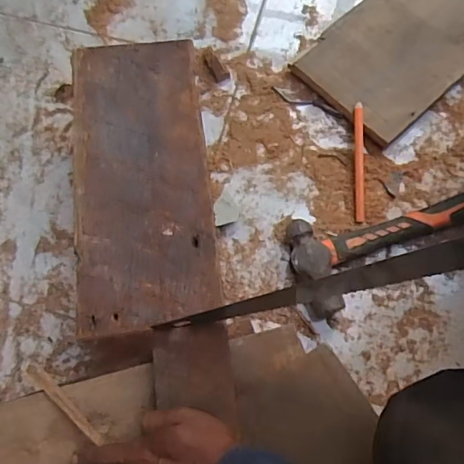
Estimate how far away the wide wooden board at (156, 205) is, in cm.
54.2
